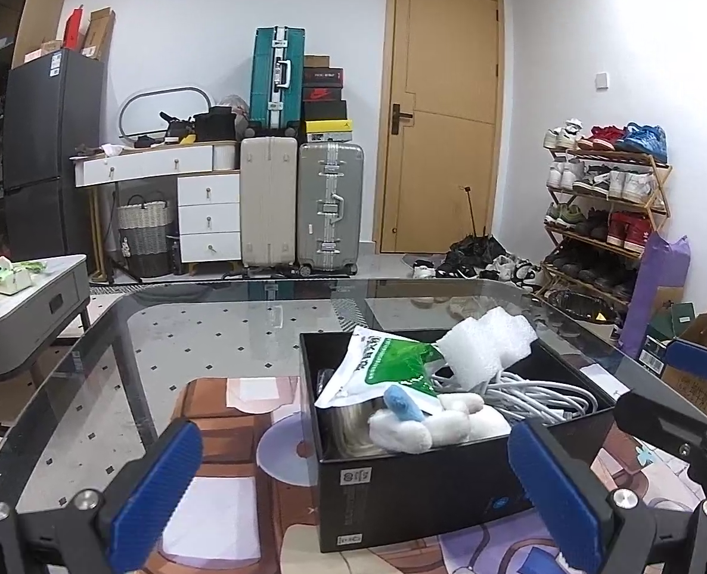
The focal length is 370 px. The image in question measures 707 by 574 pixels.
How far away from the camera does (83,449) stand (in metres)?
0.21

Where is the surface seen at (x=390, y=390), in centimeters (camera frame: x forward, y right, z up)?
(14.3, 1.5, -4.1)

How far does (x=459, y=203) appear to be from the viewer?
260.8 cm

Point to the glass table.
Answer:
(216, 335)

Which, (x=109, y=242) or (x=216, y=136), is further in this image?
(x=109, y=242)

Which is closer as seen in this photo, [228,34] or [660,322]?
[660,322]

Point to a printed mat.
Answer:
(252,550)

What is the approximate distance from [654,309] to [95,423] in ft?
5.45

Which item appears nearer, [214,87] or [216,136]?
[216,136]

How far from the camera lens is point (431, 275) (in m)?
1.78

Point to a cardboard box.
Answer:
(698, 394)

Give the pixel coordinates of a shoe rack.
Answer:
(604, 204)

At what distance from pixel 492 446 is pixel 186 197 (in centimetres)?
198.4

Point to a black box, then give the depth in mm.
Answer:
(419,484), 146 mm

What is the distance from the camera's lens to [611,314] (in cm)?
94.4

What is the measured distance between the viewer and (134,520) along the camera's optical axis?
0.190ft

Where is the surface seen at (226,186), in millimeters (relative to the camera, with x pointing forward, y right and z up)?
(1822, -675, 541)

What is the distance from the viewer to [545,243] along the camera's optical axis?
2162mm

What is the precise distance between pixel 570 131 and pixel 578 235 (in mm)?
549

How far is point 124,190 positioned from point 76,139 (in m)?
0.51

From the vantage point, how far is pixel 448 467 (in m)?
0.15

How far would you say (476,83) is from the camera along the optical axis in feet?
7.59
